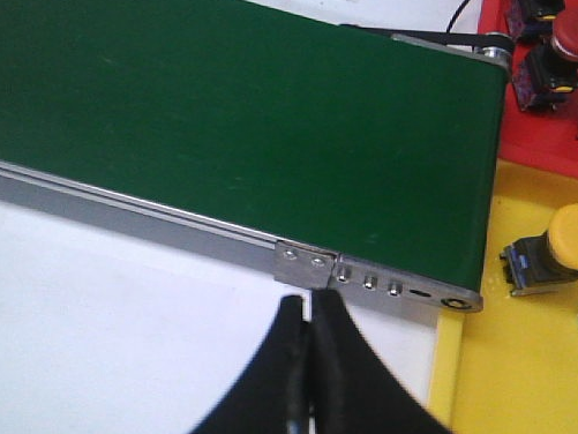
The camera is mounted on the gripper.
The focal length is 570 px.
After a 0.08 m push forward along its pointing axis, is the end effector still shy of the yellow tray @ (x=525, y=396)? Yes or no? yes
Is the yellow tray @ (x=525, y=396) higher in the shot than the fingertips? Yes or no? No.
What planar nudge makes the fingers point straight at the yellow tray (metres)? Correction is 0.127 m to the right and 0.169 m down.
